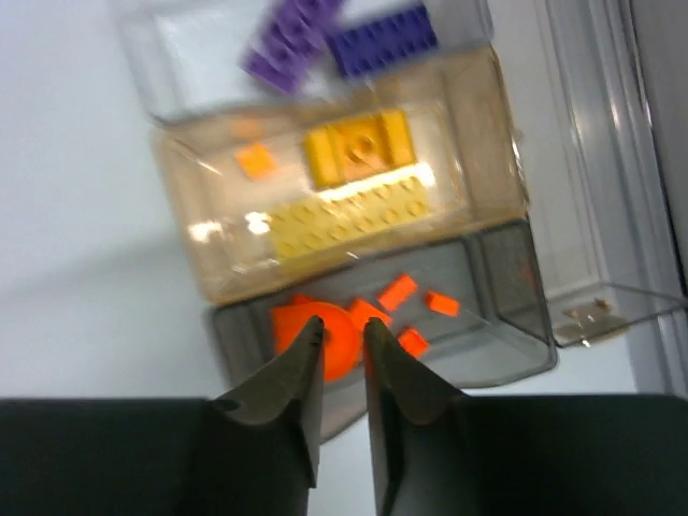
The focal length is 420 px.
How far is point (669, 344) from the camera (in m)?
0.310
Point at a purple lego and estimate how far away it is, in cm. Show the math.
Pixel: (292, 38)
Edges: (269, 20), (320, 51)
Size in the image = sqrt((320 - 269)^2 + (51 - 20)^2) = 60 px
True size ≈ 3.0 cm
Distance = focal length * true size / size in the image = 420 * 3.0 / 60 = 21.0 cm
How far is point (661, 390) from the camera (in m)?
0.311
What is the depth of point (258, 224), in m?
0.248
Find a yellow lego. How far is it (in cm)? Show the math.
Pixel: (352, 149)
Edges: (309, 161), (409, 133)
Size in the image = sqrt((409 - 309)^2 + (161 - 133)^2) = 104 px
True size ≈ 5.8 cm
Distance = focal length * true size / size in the image = 420 * 5.8 / 104 = 23.4 cm
